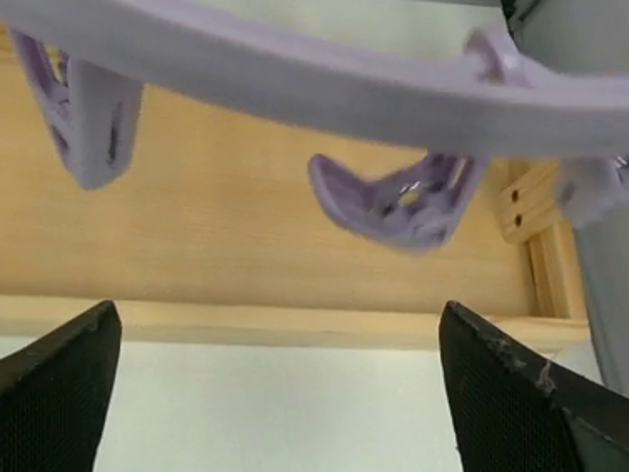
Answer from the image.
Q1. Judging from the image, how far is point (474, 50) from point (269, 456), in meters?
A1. ~0.417 m

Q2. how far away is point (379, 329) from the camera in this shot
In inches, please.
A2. ~18.2 in

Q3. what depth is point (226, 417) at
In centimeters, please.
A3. ~46.3 cm

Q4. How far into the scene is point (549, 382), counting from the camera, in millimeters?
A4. ~100 mm

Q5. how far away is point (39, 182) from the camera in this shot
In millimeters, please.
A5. ~485 mm

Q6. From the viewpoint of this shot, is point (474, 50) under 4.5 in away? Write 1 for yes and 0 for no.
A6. 1

